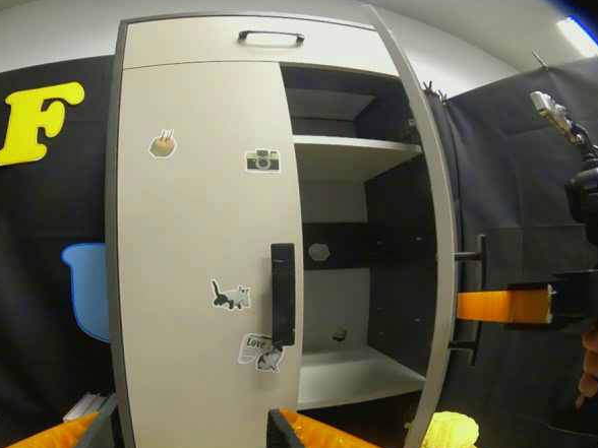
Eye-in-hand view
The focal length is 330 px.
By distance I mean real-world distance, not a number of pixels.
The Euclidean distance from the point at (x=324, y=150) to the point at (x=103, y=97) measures 72 centimetres.
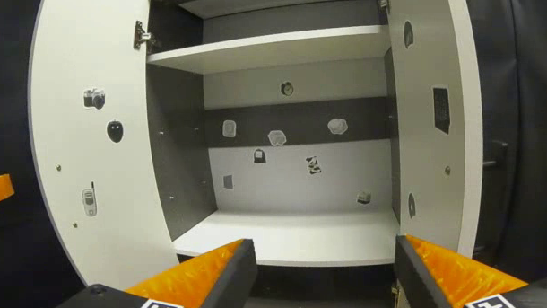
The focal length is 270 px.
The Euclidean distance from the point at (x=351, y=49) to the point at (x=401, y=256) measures 45 centimetres.
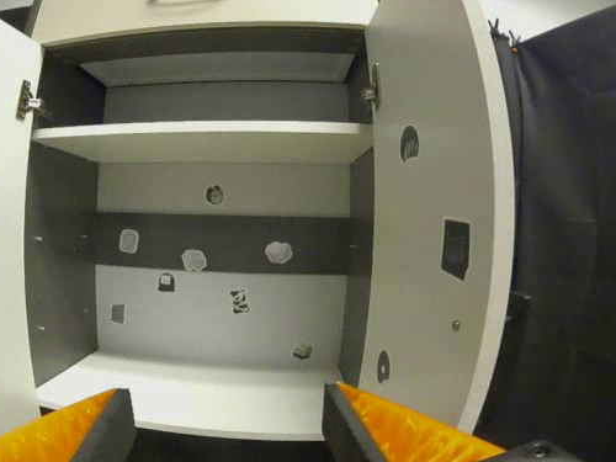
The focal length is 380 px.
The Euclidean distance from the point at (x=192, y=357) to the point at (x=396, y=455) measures 62 centimetres.
